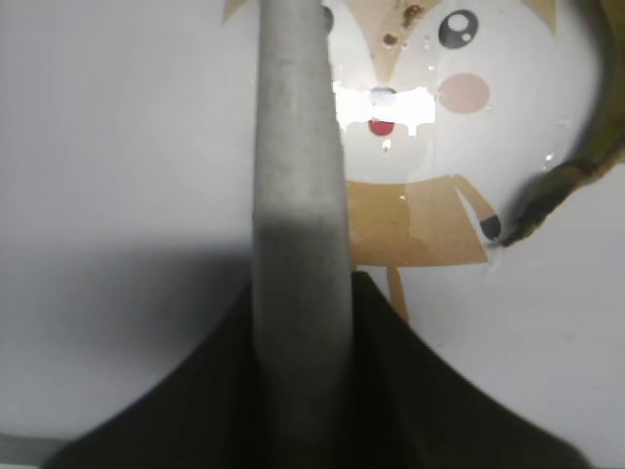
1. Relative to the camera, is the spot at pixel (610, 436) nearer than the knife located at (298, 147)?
Nope
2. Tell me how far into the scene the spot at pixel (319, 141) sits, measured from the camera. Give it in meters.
Approximately 0.095 meters.
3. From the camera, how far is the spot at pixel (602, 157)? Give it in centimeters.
The depth is 11.8 centimeters.
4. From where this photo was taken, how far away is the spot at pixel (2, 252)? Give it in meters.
The camera is 0.141 meters from the spot at pixel (2, 252).
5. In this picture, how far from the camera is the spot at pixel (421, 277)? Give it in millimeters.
135 millimeters, roughly.
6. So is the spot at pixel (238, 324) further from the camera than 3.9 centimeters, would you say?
Yep
